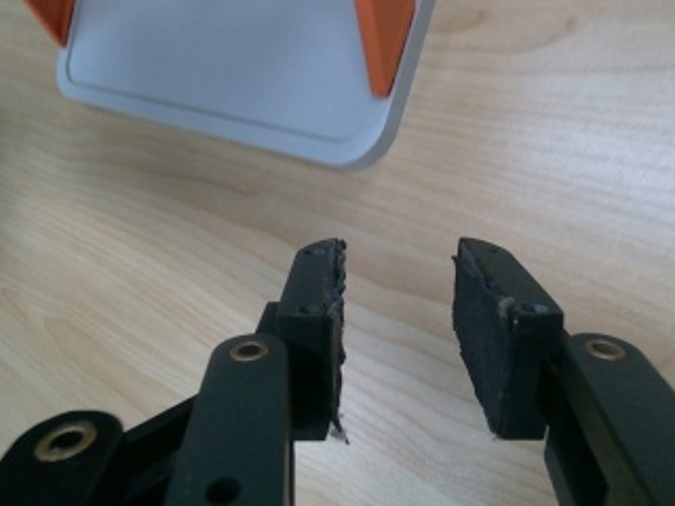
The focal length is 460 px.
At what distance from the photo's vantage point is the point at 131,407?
26.7cm

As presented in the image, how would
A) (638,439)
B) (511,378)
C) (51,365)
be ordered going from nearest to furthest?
1. (638,439)
2. (511,378)
3. (51,365)

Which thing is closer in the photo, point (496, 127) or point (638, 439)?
point (638, 439)

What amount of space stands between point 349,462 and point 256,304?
83mm

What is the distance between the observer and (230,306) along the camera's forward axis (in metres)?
0.230

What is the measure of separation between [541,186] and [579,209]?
1.5 centimetres

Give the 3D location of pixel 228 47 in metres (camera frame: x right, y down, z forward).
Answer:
(-0.053, -0.101, 0.228)

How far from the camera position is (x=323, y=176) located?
0.205 m

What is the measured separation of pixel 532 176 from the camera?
159 mm

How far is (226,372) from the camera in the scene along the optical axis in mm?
69

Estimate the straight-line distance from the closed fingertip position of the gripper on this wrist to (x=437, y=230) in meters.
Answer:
0.072

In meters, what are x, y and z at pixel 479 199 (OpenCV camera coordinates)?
(0.053, -0.020, 0.169)

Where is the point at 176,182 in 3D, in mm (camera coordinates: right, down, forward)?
(-87, -38, 253)

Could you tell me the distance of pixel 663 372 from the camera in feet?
0.448

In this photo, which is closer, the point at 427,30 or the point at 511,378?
the point at 511,378

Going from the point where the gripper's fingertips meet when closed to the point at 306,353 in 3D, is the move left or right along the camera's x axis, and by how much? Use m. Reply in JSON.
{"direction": "left", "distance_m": 0.020}

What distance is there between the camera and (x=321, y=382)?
0.080m

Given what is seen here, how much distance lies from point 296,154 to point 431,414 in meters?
0.121

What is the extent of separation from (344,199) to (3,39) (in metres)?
0.325

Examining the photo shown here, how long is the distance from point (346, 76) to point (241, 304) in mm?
117

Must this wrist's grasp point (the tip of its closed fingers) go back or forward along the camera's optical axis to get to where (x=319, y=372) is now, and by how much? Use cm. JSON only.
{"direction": "back", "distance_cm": 3.3}

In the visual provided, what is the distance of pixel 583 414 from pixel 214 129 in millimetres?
207

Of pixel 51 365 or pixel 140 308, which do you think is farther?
pixel 51 365

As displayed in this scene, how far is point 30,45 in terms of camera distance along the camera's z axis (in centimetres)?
33.3

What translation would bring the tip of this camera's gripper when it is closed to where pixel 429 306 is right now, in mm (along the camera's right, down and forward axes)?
(21, 13, 66)

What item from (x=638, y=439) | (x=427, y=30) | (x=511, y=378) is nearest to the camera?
(x=638, y=439)

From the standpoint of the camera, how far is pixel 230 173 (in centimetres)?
23.3
